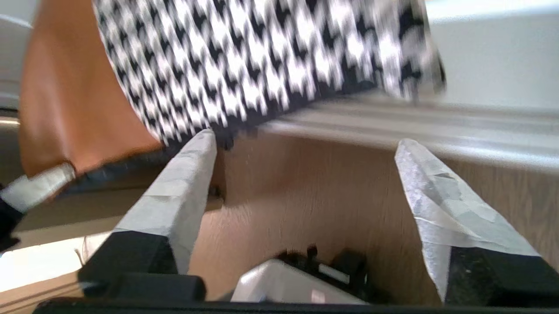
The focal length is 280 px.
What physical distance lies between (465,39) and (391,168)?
0.307 meters

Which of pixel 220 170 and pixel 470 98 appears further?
pixel 220 170

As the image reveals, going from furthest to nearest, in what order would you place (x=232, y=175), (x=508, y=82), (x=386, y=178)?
(x=232, y=175), (x=386, y=178), (x=508, y=82)

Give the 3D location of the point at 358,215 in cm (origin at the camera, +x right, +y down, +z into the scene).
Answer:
(20.3, 14.8, 75.3)

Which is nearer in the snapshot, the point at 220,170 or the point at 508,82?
the point at 508,82

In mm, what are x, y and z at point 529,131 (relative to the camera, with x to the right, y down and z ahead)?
(431, -50, 488)

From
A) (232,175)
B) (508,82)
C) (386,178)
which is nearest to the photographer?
(508,82)

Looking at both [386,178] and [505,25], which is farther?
[386,178]

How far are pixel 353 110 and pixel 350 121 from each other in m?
0.028

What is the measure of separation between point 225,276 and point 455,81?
3.276ft

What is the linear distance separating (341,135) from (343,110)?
59 millimetres

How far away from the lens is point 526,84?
0.490m

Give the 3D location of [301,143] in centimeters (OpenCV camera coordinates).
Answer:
(5.8, -4.8, 83.2)

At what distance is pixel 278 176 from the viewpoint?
0.878 metres

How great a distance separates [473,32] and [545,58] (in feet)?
0.397

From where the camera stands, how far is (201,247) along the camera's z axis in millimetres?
1170

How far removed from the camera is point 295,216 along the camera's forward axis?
872 mm

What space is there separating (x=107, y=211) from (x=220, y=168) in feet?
1.328

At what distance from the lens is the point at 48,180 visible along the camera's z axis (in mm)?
298

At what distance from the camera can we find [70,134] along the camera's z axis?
291 mm

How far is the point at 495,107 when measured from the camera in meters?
0.513

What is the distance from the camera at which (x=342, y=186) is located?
77.4 cm

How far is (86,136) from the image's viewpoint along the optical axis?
28.7 cm
